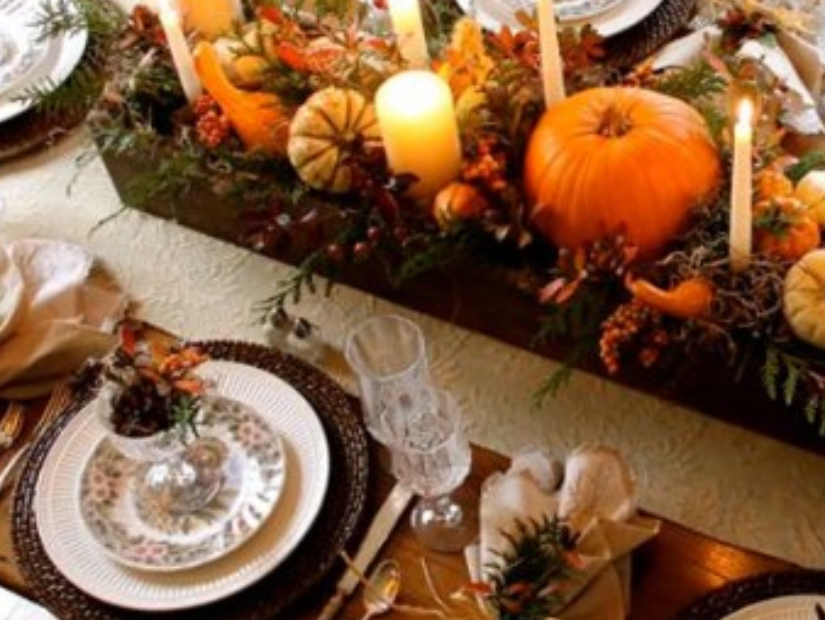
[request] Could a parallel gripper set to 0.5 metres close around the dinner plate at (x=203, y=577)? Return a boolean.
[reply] True
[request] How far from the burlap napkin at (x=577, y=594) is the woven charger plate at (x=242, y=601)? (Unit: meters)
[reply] 0.30 metres.
